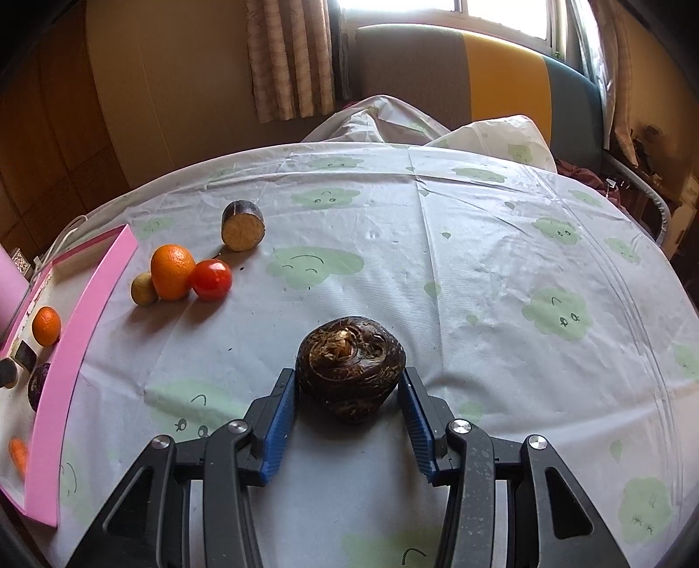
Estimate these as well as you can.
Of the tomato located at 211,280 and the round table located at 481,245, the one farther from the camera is the round table.
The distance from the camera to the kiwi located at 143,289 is 0.159 meters.
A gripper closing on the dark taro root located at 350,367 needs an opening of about 0.044 meters.
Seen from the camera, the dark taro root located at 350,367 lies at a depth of 0.104 meters.
